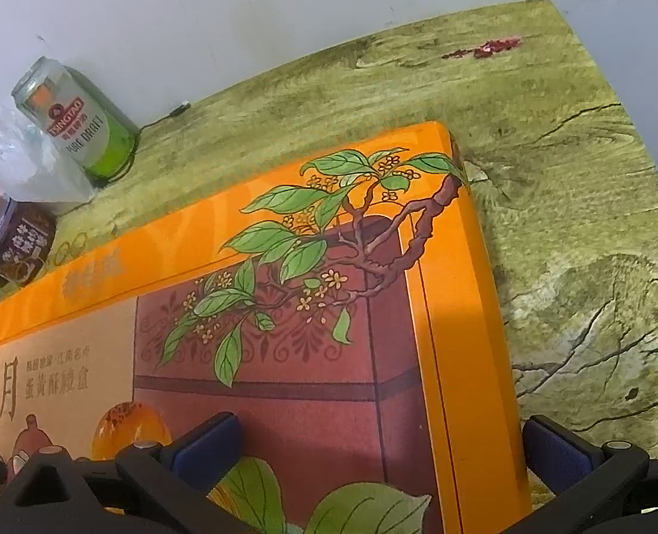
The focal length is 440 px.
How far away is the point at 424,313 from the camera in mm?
125

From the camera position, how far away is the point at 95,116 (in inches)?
16.19

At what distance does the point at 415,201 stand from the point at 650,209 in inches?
6.60

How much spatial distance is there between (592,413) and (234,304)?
16.7 centimetres

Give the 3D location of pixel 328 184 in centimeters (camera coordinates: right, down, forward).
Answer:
(-0.1, -3.0, 15.9)

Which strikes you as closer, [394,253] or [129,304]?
[394,253]

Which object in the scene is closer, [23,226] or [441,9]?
[441,9]

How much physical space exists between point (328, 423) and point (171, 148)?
1.287 ft

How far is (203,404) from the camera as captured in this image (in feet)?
0.467

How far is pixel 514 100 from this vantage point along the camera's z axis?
281 mm

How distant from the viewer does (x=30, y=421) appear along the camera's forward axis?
18.6 centimetres

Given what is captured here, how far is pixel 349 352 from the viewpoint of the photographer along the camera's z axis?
0.420 feet

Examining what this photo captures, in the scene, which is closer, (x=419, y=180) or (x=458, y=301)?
(x=458, y=301)

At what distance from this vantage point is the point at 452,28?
1.141ft

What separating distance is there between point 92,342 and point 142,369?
0.042 meters

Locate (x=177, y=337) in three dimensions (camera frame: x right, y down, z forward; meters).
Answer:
(-0.057, 0.025, 0.159)

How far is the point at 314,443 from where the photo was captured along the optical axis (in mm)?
122

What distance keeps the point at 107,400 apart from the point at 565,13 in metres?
0.474

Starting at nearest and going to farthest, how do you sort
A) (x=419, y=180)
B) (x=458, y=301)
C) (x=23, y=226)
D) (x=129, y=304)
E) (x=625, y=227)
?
(x=458, y=301) < (x=419, y=180) < (x=129, y=304) < (x=625, y=227) < (x=23, y=226)

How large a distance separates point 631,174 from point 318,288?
21.1cm

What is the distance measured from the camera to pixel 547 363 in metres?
0.195

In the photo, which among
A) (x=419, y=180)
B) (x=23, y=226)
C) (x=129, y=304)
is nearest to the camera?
(x=419, y=180)

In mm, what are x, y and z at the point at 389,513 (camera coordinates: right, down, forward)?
(15, 67, 106)
